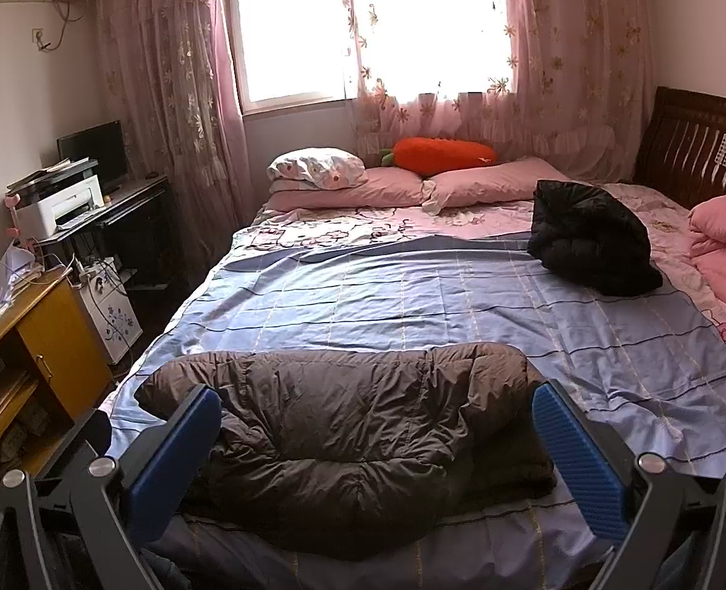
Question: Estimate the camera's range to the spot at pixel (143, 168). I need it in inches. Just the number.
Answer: 72.7

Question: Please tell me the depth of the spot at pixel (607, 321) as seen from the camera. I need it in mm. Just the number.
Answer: 715

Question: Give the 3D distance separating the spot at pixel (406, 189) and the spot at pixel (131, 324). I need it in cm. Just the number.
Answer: 147.1

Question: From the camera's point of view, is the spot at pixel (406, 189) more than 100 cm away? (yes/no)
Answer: yes

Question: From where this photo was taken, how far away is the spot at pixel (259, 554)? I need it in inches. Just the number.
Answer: 15.5

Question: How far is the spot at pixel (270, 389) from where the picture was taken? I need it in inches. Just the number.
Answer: 19.6

